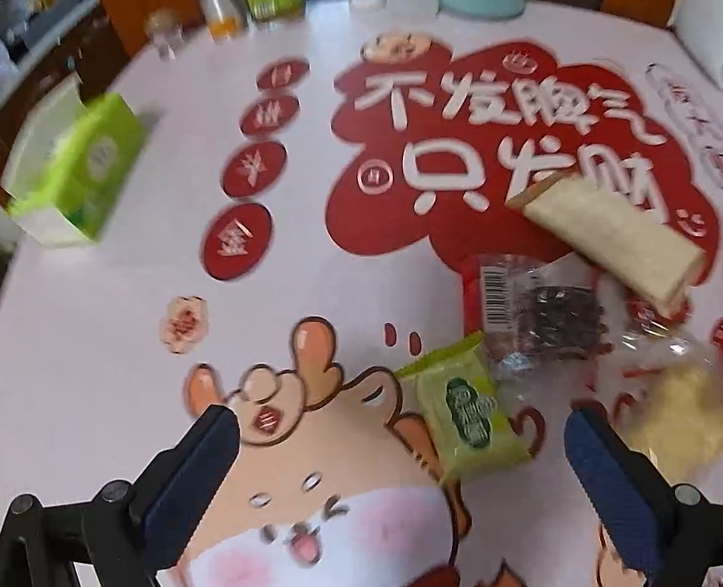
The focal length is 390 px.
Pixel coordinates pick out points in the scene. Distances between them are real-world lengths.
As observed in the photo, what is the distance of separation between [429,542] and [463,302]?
13.5 centimetres

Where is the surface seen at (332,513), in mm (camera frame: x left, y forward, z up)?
(17, 180, -114)

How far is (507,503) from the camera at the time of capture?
0.555 ft

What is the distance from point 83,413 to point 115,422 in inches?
1.44

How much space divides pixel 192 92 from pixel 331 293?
0.308 metres

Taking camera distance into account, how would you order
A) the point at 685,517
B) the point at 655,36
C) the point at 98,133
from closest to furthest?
the point at 685,517, the point at 98,133, the point at 655,36

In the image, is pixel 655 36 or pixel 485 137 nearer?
pixel 485 137

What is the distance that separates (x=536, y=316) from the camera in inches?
7.70

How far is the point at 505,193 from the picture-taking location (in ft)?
0.817

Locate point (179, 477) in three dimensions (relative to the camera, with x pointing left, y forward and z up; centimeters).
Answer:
(4.4, 7.7, -4.3)

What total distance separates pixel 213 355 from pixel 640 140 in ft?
1.248

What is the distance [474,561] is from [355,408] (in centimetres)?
10.5

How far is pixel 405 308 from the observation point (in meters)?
0.223

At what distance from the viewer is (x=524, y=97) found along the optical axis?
11.49 inches

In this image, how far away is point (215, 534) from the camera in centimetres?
18.0

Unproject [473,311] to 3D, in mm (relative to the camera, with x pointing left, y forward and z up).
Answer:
(-64, 215, -10)

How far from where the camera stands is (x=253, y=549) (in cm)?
17.4

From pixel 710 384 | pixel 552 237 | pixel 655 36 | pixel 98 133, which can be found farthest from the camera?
pixel 655 36

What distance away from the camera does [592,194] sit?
21.5 cm

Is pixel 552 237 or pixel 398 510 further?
pixel 552 237

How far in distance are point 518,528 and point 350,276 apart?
6.83 inches

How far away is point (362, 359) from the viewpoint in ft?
0.700

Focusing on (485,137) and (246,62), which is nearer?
(485,137)
